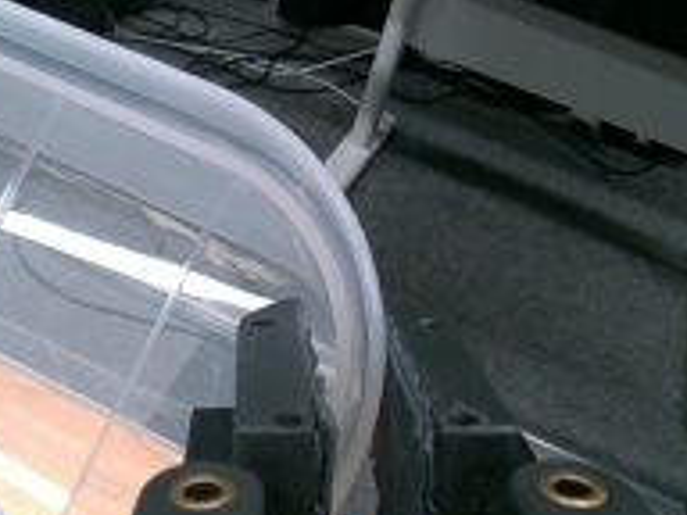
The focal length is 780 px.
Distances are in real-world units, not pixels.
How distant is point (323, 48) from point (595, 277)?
83.5cm

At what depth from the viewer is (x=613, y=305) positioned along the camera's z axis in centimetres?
148.3

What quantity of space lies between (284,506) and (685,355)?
149.0 cm

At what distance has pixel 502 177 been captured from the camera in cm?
169.6

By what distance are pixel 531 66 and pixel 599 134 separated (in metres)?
0.517

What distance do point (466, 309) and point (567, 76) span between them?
44.9cm

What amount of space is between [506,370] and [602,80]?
1.762 ft

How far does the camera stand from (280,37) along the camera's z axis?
6.197 feet

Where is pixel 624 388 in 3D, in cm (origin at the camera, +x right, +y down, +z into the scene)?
(46.7, 22.1, 133.5)

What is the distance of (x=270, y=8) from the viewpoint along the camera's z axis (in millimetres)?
1976

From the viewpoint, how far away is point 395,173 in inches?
63.49

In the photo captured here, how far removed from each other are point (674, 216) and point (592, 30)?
543mm

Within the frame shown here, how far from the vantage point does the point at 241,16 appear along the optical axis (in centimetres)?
191.7

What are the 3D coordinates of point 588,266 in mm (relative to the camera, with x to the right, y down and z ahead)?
(467, 20, 1546)

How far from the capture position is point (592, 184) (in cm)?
175.2

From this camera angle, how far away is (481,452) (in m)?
0.077

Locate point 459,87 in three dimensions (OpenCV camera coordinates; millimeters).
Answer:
(272, -403, 1921)

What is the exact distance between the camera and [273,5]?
6.510 ft
